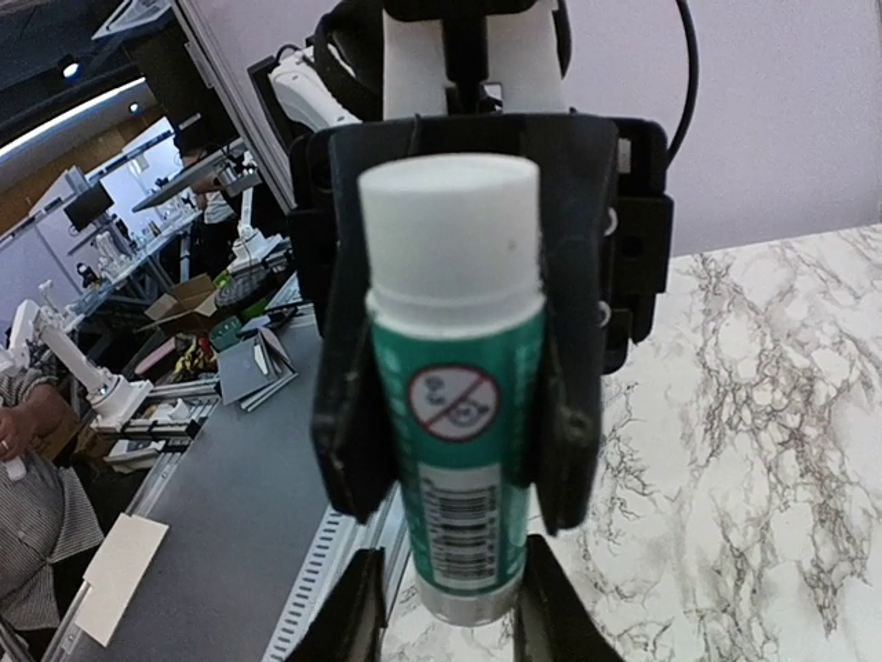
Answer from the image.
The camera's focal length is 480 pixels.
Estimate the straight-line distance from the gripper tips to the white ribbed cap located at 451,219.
8.1 centimeters
